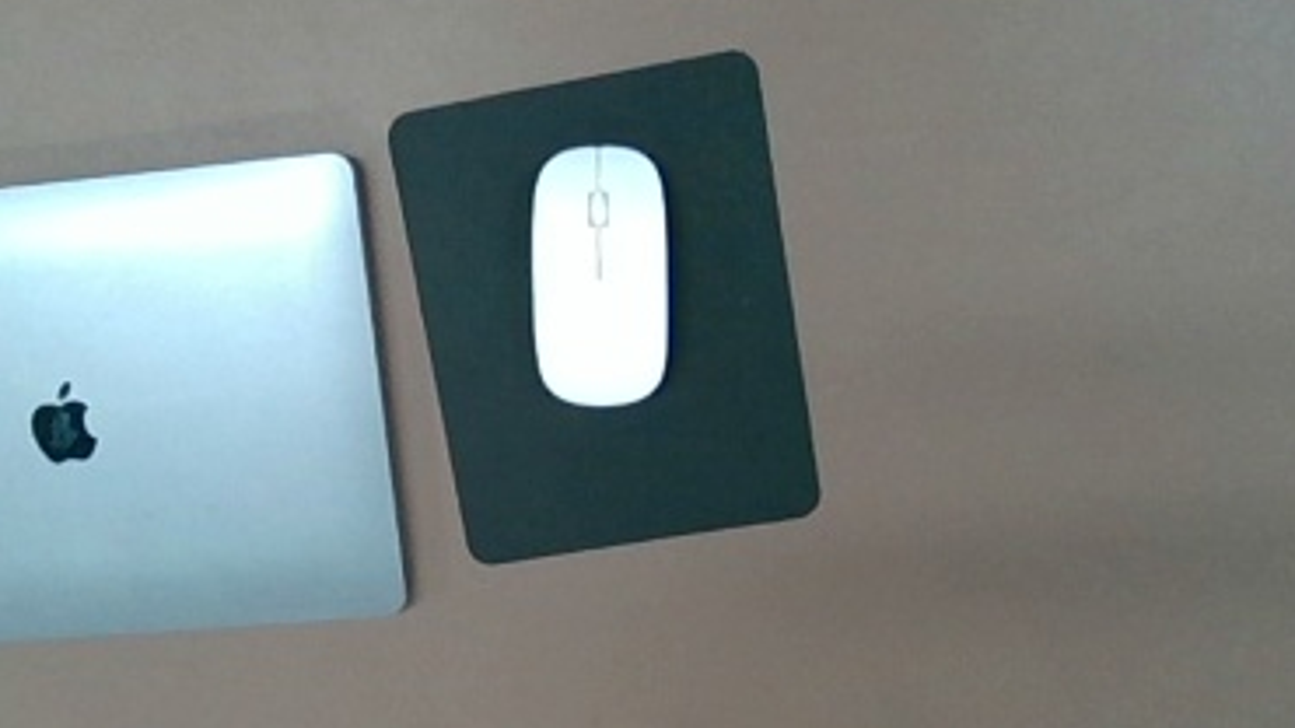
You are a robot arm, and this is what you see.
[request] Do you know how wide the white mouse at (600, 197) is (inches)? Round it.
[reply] 2 in.
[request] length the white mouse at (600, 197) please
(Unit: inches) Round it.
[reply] 4 in.
